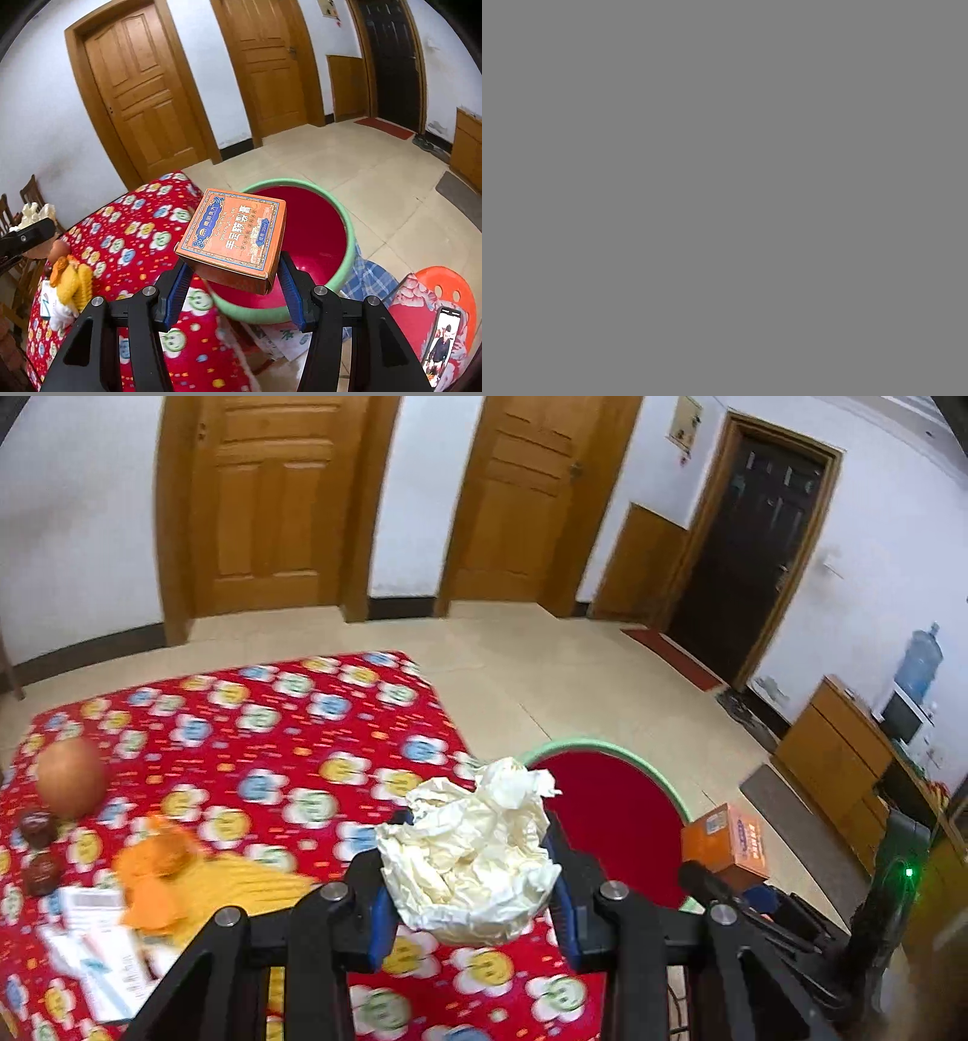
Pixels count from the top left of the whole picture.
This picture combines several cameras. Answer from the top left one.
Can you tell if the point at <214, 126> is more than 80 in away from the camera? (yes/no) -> no
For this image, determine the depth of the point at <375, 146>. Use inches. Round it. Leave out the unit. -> 53
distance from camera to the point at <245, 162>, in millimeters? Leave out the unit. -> 1647
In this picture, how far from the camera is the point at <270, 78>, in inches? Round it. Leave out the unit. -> 64
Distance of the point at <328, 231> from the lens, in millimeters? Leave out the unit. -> 300
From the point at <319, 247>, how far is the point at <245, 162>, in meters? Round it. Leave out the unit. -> 1.37
